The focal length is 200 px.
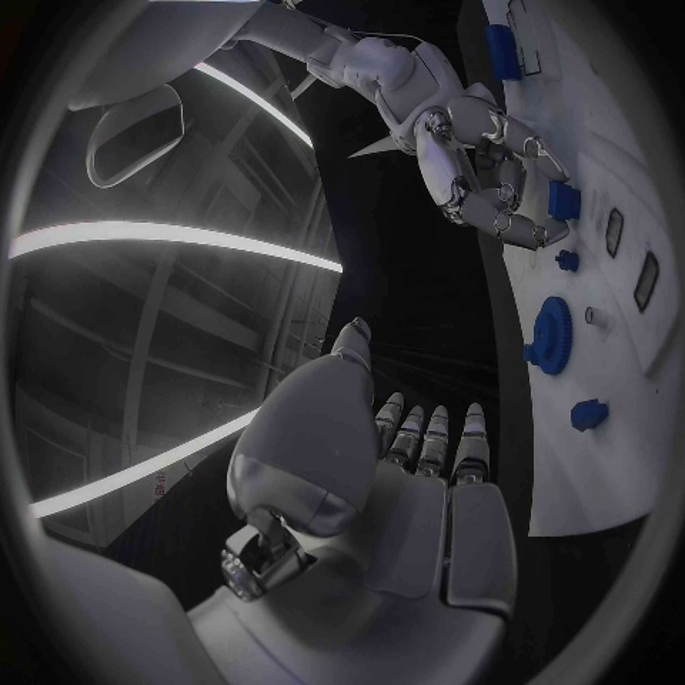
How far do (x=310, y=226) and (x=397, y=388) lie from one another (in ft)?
8.920

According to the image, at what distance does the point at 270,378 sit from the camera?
2.151 meters

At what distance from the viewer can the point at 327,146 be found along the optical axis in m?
1.189

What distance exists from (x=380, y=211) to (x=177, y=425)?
2.634 metres

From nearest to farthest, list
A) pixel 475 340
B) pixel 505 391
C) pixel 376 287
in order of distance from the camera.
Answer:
1. pixel 505 391
2. pixel 475 340
3. pixel 376 287

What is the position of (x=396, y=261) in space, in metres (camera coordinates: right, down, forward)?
(0.389, -0.499, 1.431)

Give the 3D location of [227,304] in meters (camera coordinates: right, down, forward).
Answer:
(-1.400, -0.363, 2.069)

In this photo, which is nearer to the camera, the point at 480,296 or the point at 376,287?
the point at 480,296

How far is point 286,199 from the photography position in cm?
249.9

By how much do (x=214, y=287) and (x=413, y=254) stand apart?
2040mm

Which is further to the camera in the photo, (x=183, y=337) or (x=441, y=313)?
(x=183, y=337)

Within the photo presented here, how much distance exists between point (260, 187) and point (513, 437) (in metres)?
2.906

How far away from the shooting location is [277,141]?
211.8 centimetres

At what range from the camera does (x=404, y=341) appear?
3.891 ft

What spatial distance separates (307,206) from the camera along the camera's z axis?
110.20 inches

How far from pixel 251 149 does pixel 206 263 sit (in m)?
1.285

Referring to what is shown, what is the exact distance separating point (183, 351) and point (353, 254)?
75.71 inches

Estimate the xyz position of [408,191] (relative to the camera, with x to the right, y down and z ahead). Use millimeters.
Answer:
(414, -788, 1096)

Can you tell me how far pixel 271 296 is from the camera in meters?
2.615

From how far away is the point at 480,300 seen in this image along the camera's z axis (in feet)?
3.269

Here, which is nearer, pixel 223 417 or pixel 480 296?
pixel 480 296

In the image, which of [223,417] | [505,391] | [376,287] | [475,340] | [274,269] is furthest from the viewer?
[274,269]

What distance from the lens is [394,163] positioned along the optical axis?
1037 mm
